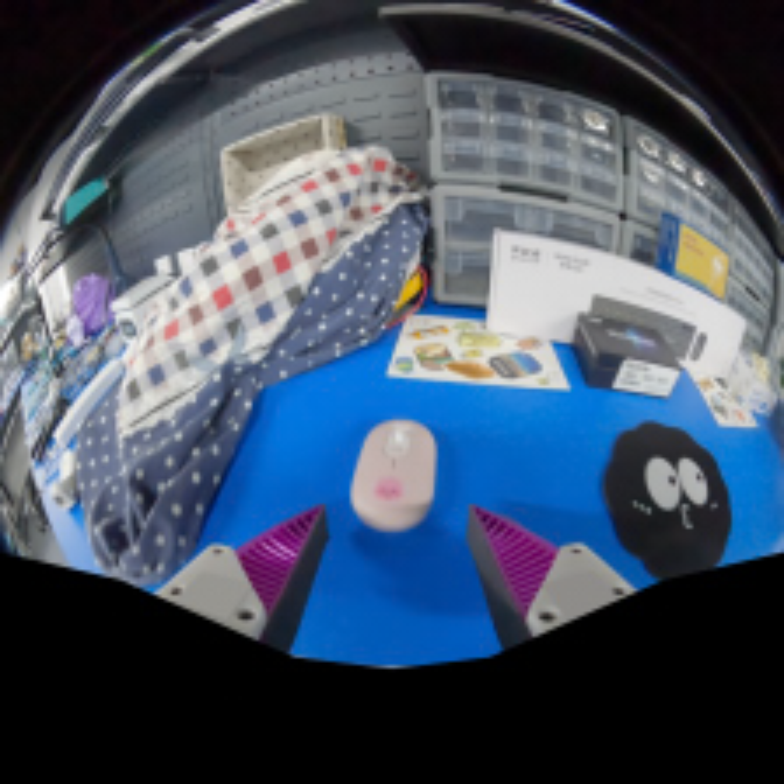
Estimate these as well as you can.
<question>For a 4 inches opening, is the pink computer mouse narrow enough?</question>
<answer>Yes.</answer>
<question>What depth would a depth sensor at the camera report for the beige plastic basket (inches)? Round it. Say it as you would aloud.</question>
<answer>Nineteen inches.</answer>
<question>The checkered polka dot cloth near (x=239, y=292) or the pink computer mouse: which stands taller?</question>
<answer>The checkered polka dot cloth.</answer>
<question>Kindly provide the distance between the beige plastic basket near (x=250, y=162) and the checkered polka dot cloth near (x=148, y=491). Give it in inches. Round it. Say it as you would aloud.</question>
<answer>Twenty-six inches.</answer>
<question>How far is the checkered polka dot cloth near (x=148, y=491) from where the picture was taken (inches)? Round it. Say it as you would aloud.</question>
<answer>Eight inches.</answer>
